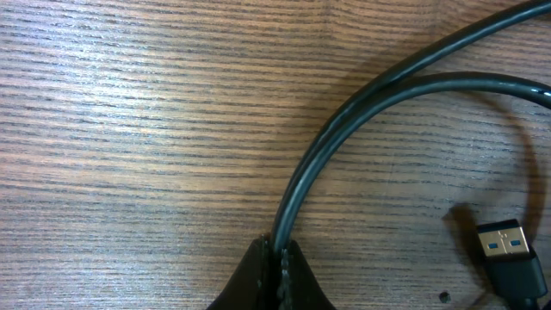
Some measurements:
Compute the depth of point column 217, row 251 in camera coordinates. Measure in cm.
9.8
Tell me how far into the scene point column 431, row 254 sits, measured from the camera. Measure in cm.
10.2
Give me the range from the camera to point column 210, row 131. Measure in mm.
92
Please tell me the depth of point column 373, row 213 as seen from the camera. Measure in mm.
99
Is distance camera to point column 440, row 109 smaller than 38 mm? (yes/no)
no
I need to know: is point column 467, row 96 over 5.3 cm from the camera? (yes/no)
yes
